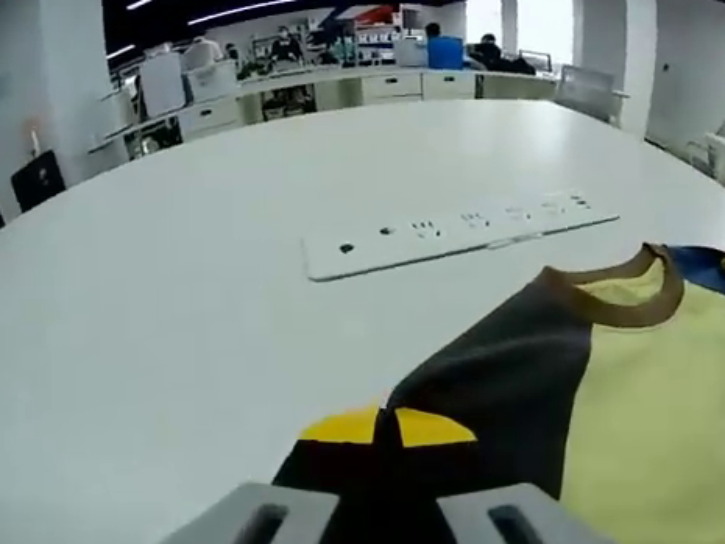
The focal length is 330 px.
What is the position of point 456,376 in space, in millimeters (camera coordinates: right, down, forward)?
(39, 44, 129)

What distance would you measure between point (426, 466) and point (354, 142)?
44.4 cm

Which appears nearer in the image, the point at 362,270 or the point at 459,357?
the point at 459,357

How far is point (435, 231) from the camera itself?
24.1cm

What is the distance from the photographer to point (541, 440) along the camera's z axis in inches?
4.12

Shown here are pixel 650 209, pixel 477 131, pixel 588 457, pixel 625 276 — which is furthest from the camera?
pixel 477 131

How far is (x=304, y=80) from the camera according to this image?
1.86 metres

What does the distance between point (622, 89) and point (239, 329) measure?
449.3 cm

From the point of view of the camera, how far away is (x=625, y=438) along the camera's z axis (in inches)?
3.64

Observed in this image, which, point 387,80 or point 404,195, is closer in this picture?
point 404,195

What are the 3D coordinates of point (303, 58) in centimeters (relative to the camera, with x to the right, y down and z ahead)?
(-103.8, -352.7, 457.8)

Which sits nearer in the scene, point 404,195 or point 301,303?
point 301,303

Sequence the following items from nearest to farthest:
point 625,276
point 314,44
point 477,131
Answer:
1. point 625,276
2. point 477,131
3. point 314,44

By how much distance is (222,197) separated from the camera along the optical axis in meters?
0.34

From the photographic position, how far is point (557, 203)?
0.27m

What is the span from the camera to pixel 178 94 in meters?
1.57

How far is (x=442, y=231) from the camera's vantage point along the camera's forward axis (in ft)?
0.79

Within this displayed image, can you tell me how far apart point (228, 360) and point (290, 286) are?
65 mm

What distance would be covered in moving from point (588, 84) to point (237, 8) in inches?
240.26

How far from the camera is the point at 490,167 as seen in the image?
339 millimetres

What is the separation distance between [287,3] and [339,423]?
281.76 inches

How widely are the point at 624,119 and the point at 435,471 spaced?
4.57 m

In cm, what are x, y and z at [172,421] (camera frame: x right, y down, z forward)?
(-9.6, 7.4, 13.2)
